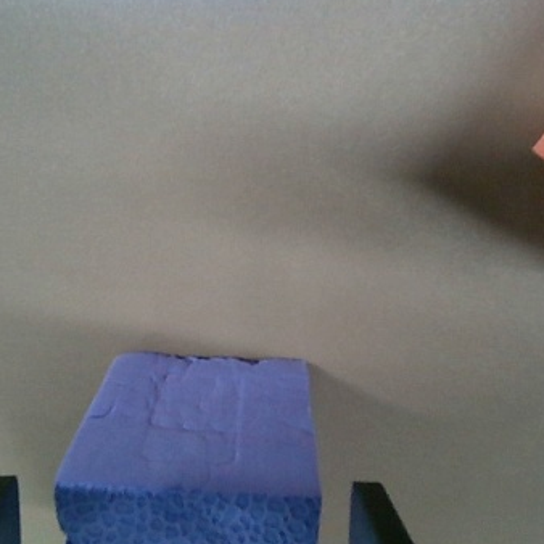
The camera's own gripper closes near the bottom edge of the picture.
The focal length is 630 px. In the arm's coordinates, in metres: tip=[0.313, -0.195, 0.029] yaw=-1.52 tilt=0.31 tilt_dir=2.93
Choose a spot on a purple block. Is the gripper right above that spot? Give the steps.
Purple block: at (185, 531)
Going straight down, the gripper lands at: (184, 518)
Offset right in the image ≈ 0.004 m
Offset up in the image ≈ 0.015 m (measured parallel to the ground, though from here the point appears below the landing spot)
Image right, in the arm's axes = (cos(yaw), sin(yaw)) = (cos(-1.52), sin(-1.52)) = (0.051, -0.999)
Image up, in the arm's axes = (-sin(yaw), cos(yaw)) = (0.999, 0.051)
Move = offset right · image right + offset up · image up = 0.004 · (0.051, -0.999) + 0.015 · (0.999, 0.051) = (0.015, -0.003) m
New position = tip + move = (0.313, -0.195) + (0.015, -0.003) = (0.328, -0.198) m
Distance to move = √(0.015² + (-0.003)²) = 0.015 m
Lined up (within 0.02 m)? 0.015 < 0.02, so yes
